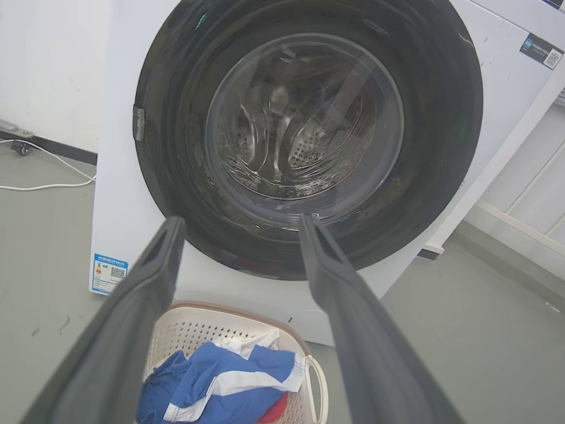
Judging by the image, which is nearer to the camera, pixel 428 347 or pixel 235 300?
pixel 235 300

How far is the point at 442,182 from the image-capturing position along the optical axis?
45.9 centimetres

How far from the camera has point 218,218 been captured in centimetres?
47.9

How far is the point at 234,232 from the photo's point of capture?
1.620ft

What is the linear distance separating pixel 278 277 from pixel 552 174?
1714 mm

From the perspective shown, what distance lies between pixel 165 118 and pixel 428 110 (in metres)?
0.37

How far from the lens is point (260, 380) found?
490mm

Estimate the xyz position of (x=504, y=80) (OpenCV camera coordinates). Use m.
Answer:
(0.316, -0.188, 0.423)

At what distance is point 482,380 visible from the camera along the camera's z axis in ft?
2.84

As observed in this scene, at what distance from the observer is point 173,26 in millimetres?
330

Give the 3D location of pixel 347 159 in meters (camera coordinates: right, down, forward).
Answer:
(0.110, -0.091, 0.509)

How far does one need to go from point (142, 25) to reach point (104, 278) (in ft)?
1.58

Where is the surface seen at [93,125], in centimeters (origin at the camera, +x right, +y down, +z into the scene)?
(-67.3, -31.0, 95.3)

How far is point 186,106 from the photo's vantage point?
1.287 feet

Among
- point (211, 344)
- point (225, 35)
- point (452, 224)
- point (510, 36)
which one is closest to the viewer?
point (225, 35)

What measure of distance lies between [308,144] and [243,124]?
114 millimetres

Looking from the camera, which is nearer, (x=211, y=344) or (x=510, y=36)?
(x=510, y=36)

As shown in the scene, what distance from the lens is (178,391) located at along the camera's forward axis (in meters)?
0.42

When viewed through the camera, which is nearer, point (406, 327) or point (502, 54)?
point (502, 54)

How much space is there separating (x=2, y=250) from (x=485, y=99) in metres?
1.02

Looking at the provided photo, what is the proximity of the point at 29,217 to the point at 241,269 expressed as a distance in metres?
0.67

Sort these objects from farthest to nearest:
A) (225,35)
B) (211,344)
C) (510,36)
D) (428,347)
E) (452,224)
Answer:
(452,224) > (428,347) > (211,344) > (510,36) > (225,35)

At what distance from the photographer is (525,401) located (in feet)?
2.81
